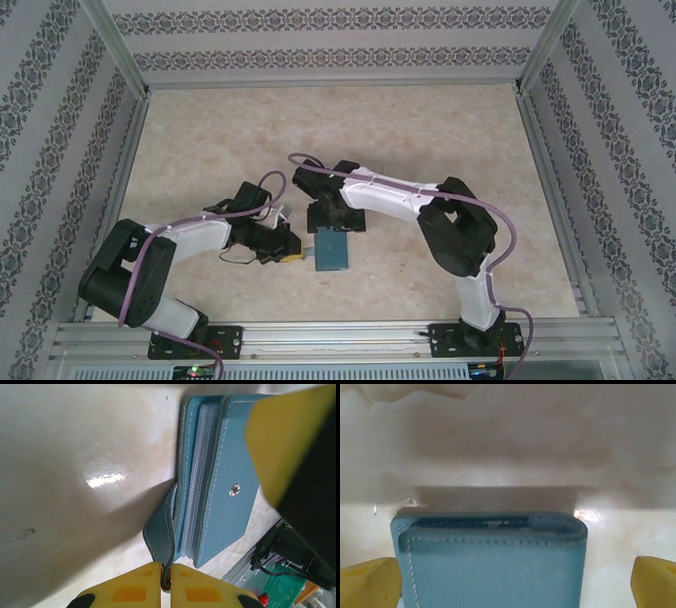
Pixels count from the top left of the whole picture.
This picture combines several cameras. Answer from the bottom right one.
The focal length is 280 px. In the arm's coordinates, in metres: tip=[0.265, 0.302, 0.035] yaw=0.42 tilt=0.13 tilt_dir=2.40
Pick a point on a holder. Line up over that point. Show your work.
Holder: at (493, 575)
Spot straight below the gripper: (517, 553)
Gap right in the image ≈ -0.010 m
Gap up in the image ≈ -0.010 m
Image right, in the arm's axes = (cos(yaw), sin(yaw)) = (cos(0.42), sin(0.42)) = (0.913, 0.408)
Image up, in the arm's axes = (-sin(yaw), cos(yaw)) = (-0.408, 0.913)
Move = gap right * image right + gap up * image up = -0.010 * (0.913, 0.408) + (-0.010) * (-0.408, 0.913) = (-0.005, -0.013) m
Goal = tip + move = (0.265, 0.302) + (-0.005, -0.013) = (0.260, 0.289) m
Length of the move = sqrt((-0.005)^2 + (-0.013)^2) = 0.014 m
Lined up to begin with (within 0.02 m)? 0.014 < 0.02, so yes
